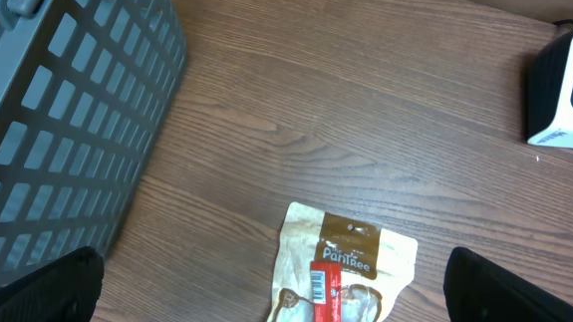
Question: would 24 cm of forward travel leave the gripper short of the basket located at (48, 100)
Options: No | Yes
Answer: No

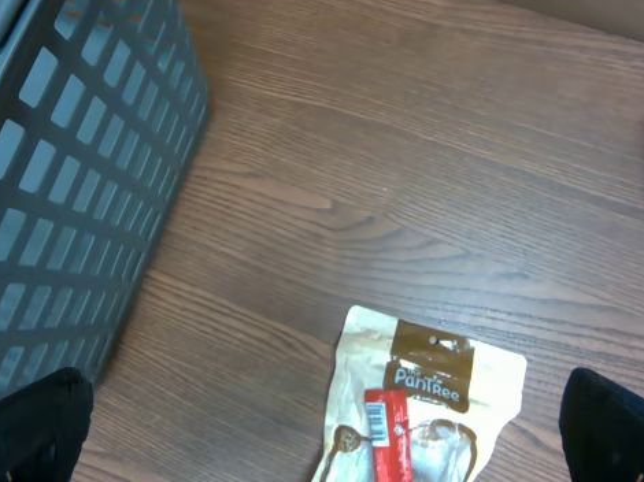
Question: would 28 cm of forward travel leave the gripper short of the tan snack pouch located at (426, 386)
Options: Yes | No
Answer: No

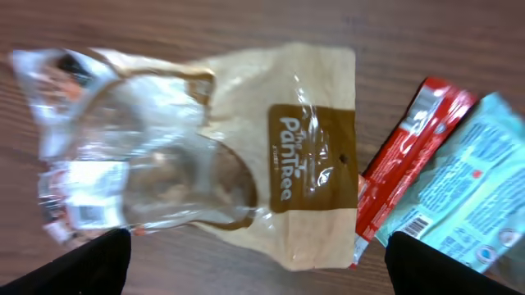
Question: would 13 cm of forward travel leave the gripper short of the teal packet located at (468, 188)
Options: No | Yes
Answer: No

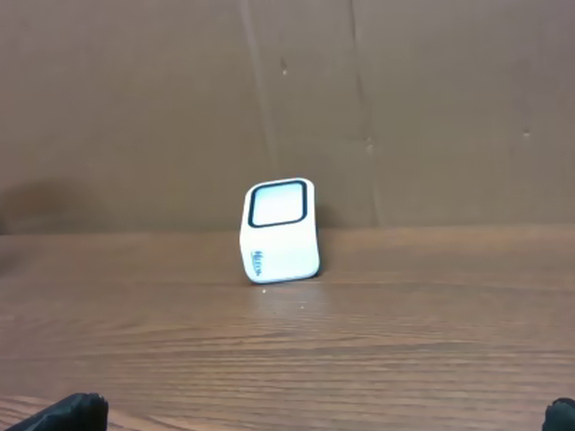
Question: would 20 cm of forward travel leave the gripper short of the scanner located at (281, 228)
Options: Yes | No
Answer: Yes

